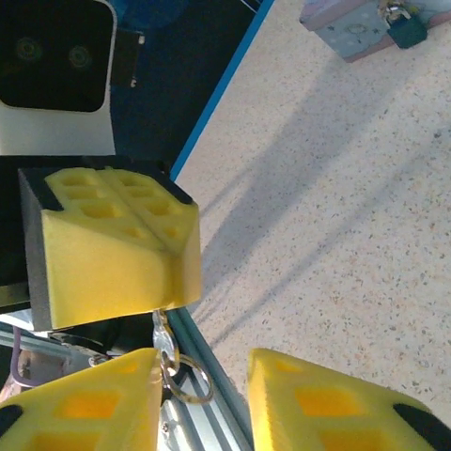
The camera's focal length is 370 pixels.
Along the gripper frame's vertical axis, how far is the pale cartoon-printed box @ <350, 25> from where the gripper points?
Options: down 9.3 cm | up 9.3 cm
up 9.3 cm
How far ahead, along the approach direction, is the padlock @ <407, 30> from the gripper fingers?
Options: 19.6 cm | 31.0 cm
31.0 cm
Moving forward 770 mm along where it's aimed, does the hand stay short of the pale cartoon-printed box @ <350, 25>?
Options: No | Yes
No
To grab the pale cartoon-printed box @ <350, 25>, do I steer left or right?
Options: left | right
right
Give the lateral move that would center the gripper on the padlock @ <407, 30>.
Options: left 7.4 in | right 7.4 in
right 7.4 in
